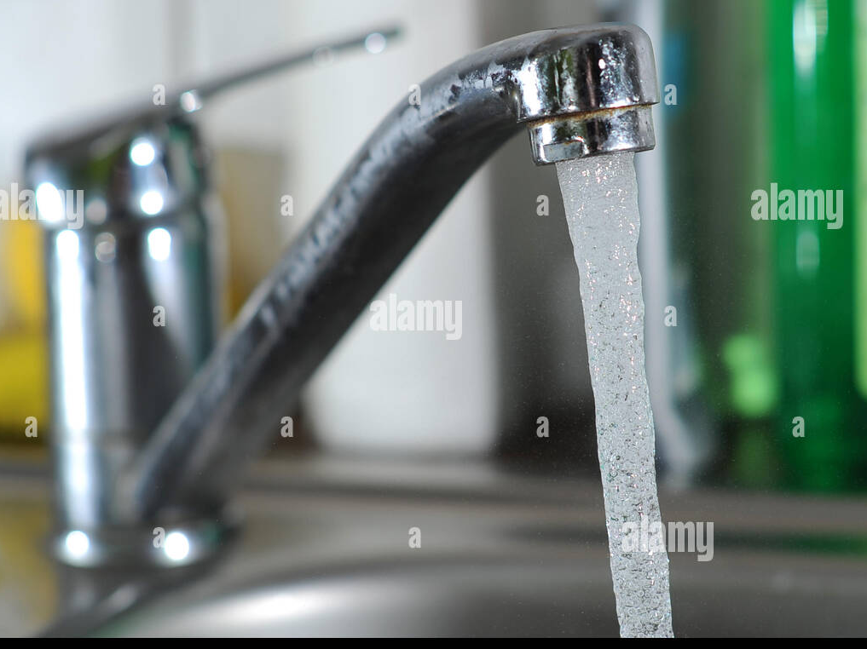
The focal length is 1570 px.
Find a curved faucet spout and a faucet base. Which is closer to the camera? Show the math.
Curved faucet spout: at (381, 237), depth ≈ 35.2 cm
Faucet base: at (145, 543), depth ≈ 42.3 cm
Depths: 35.2 < 42.3
Closer to the camera: curved faucet spout
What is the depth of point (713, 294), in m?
0.381
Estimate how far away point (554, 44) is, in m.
0.307
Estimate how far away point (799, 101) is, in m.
0.457
